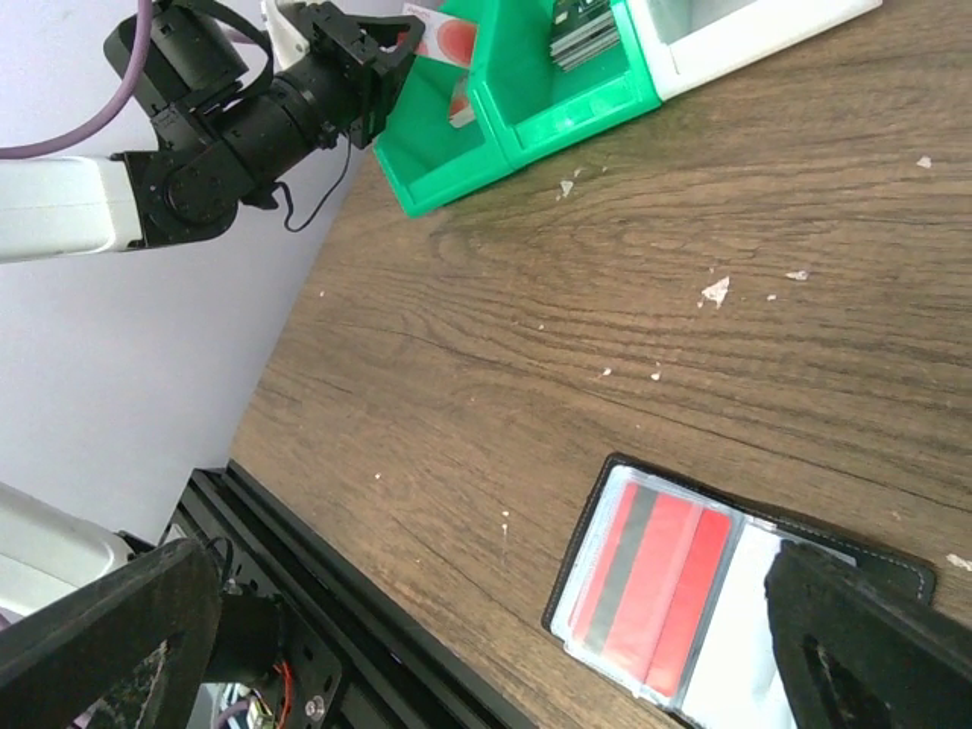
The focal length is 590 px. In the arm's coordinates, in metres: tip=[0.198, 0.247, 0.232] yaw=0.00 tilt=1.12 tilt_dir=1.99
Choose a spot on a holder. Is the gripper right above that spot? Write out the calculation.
Holder: at (887, 565)
Going straight down, the gripper lands at: (845, 657)
Offset right in the image: about 0.026 m
Offset up in the image: about 0.031 m
Image right, in the arm's axes = (cos(yaw), sin(yaw)) = (cos(0.00), sin(0.00)) = (1.000, 0.000)
Image up, in the arm's axes = (-sin(yaw), cos(yaw)) = (0.000, 1.000)
Move = offset right * image right + offset up * image up = 0.026 * (1.000, 0.000) + 0.031 * (0.000, 1.000) = (0.026, 0.031) m
New position = tip + move = (0.198, 0.247) + (0.026, 0.031) = (0.224, 0.278) m
Distance to move = sqrt(0.026^2 + 0.031^2) = 0.040 m
Lined up (within 0.02 m)? 0.040 >= 0.02, so no
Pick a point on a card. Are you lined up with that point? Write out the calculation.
Card: at (656, 585)
Going straight down, the gripper lands at: (845, 657)
Offset right in the image: about -0.069 m
Offset up in the image: about 0.033 m
Image right, in the arm's axes = (cos(yaw), sin(yaw)) = (cos(0.00), sin(0.00)) = (1.000, 0.000)
Image up, in the arm's axes = (-sin(yaw), cos(yaw)) = (0.000, 1.000)
Move = offset right * image right + offset up * image up = -0.069 * (1.000, 0.000) + 0.033 * (0.000, 1.000) = (-0.069, 0.033) m
New position = tip + move = (0.198, 0.247) + (-0.069, 0.033) = (0.129, 0.280) m
Distance to move = sqrt((-0.069)^2 + 0.033^2) = 0.076 m
Lined up (within 0.02 m)? 0.076 >= 0.02, so no
